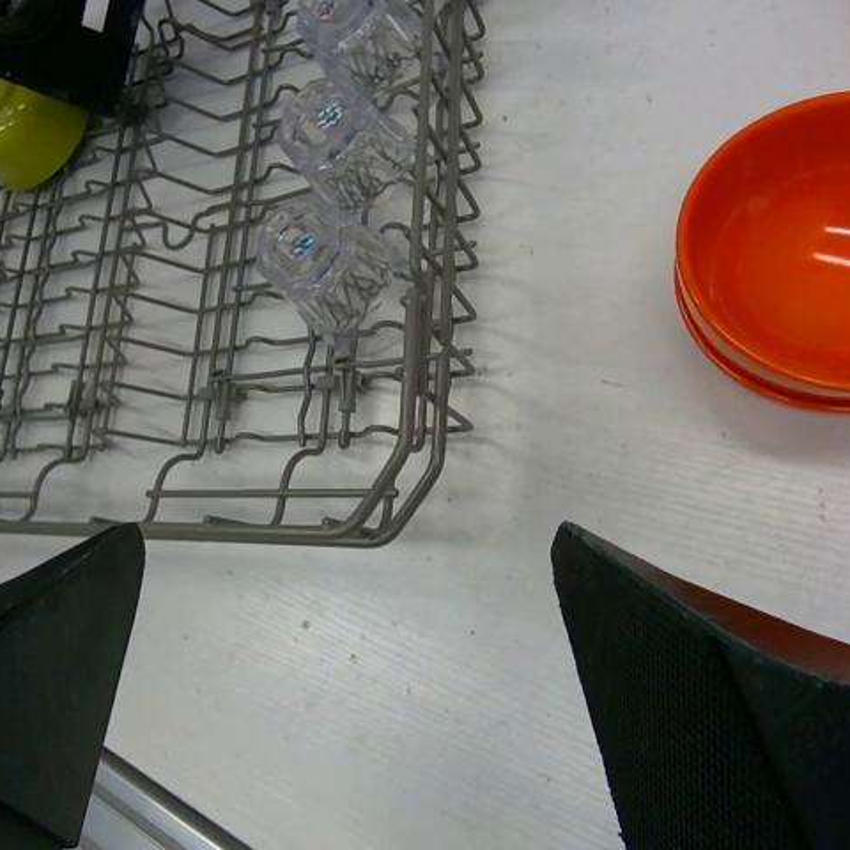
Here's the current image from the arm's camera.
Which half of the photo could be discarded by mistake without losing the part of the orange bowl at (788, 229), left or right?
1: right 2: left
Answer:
2
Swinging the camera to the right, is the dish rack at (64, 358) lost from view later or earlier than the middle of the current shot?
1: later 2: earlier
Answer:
2
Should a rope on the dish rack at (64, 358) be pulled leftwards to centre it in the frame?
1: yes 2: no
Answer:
2
